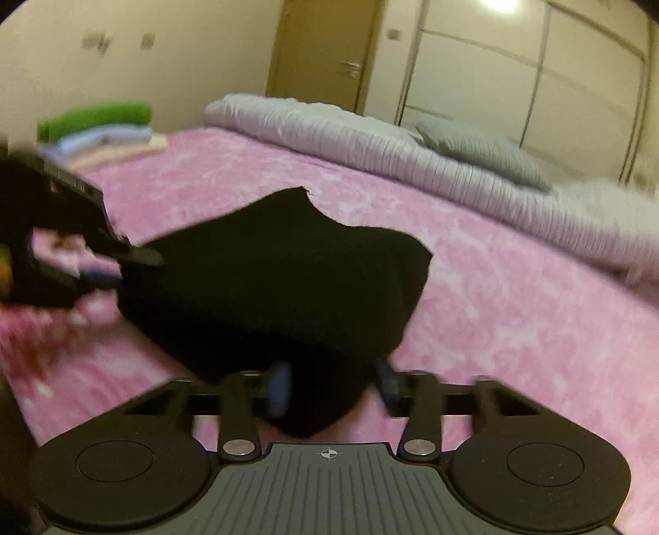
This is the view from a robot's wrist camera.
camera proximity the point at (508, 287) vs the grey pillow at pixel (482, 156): point at (508, 287)
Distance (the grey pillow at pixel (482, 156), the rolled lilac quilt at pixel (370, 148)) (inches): 12
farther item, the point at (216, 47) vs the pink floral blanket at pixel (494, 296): point at (216, 47)
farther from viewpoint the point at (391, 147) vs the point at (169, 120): point at (169, 120)
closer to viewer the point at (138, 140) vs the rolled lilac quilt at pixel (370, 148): point at (138, 140)
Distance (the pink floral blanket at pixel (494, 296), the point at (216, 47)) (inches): 89
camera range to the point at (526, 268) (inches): 20
